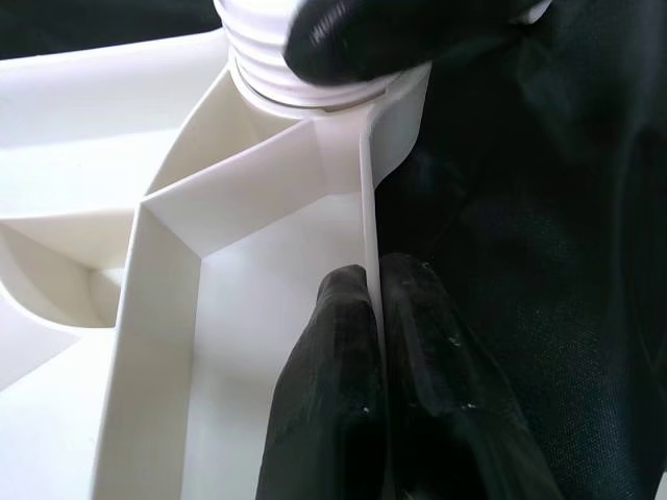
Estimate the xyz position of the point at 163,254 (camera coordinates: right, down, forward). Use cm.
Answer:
(-5.5, 0.2, 13.3)

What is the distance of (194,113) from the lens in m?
0.153

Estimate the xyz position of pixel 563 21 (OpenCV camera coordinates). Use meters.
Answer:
(0.104, -0.104, 0.191)

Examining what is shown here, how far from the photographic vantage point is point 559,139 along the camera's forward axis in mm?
166

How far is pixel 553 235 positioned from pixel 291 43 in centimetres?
11.0

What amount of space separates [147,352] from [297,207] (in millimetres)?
68

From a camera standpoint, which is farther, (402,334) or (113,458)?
(113,458)

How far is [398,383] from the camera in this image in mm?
63

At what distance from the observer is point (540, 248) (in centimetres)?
14.4

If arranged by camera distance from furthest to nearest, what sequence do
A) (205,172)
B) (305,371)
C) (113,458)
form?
(205,172)
(113,458)
(305,371)

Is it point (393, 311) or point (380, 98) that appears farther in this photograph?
point (380, 98)

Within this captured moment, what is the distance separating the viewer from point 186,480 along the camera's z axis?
0.116 meters

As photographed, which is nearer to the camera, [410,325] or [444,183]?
[410,325]

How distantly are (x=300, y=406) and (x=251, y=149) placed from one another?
8.6 centimetres

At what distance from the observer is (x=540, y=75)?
183 millimetres

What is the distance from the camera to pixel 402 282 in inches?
3.05

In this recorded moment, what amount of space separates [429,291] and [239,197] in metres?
0.082

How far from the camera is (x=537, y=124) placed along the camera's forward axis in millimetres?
171

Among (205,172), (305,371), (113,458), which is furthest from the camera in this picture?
(205,172)

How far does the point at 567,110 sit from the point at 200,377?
0.174 meters

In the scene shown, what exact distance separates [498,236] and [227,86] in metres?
0.112

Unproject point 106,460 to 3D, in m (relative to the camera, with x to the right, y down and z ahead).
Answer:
(-0.050, 0.046, 0.089)

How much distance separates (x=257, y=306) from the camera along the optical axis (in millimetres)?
139
